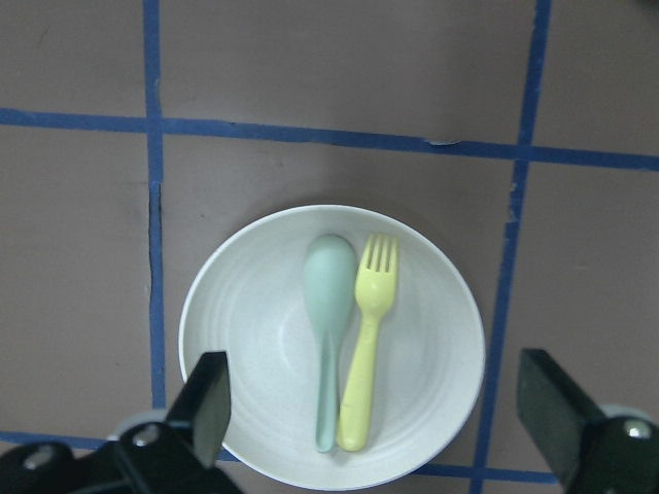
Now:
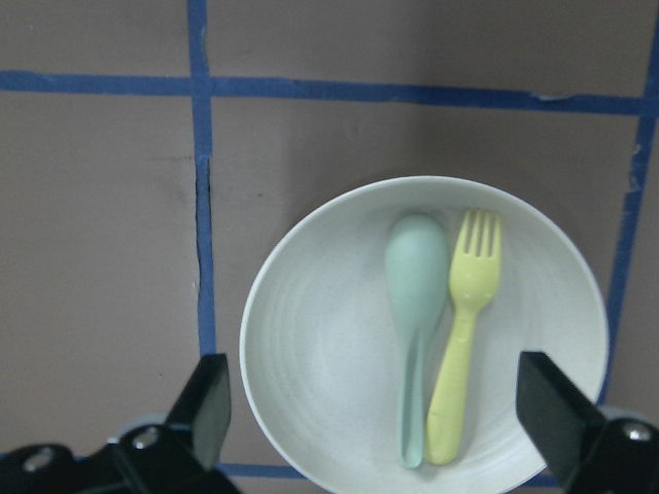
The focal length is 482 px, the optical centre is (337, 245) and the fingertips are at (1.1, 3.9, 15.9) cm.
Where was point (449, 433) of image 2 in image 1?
[358, 423]
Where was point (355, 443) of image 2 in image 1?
[279, 429]
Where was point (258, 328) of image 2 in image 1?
[197, 327]
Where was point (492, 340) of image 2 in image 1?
[395, 342]
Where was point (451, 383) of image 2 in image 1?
[360, 379]
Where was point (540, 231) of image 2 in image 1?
[429, 253]
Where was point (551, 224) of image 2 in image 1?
[436, 249]
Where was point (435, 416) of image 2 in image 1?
[346, 407]
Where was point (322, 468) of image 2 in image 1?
[250, 451]
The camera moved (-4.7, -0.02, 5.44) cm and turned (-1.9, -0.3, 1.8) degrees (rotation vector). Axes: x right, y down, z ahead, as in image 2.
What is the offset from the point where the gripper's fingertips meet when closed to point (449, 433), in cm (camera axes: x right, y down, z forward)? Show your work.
In image 1: (358, 423)
Lens distortion: small
Without the rotation = (358, 423) rotated by (1.9, 0.3, -1.8) degrees = (366, 404)
Disparity in x = 366 - 449 = -83 px
Pixels from centre = 366 - 337 = 29 px
Depth = (focal length · move right - pixels from centre · move ahead) / disparity = (482 · (-4.7) - 29 · 5.44) / (-83) = (-2265.4 - 157.76) / (-83) = -2423.16 / (-83) = 29.2 cm
Right of the camera = (x - centre x) · depth / focal length = (449 - 337) · 29.2 / 482 = 6.8 cm
Down from the camera = (y - centre y) · depth / focal length = (433 - 245) · 29.2 / 482 = 11.4 cm
From the fingertips = (right, down, depth) - fingertips = (6.8, 11.4, 29.2) - (1.1, 3.9, 15.9) = (5.7, 7.5, 13.3) cm
Between the fingers? no
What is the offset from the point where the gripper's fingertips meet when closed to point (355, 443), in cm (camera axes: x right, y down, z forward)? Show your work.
In image 1: (279, 429)
Lens distortion: small
Without the rotation = (279, 429) rotated by (1.9, 0.3, -1.8) degrees = (288, 412)
Disparity in x = 288 - 355 = -67 px
Pixels from centre = 288 - 337 = -49 px
Depth = (focal length · move right - pixels from centre · move ahead) / disparity = (482 · (-4.7) - (-49) · 5.44) / (-67) = (-2265.4 - (-266.56)) / (-67) = -1998.84 / (-67) = 29.8 cm
Right of the camera = (x - centre x) · depth / focal length = (355 - 337) · 29.8 / 482 = 1.1 cm
Down from the camera = (y - centre y) · depth / focal length = (443 - 245) · 29.8 / 482 = 12.2 cm
From the fingertips = (right, down, depth) - fingertips = (1.1, 12.2, 29.8) - (1.1, 3.9, 15.9) = (0.0, 8.3, 13.9) cm
Between the fingers? no
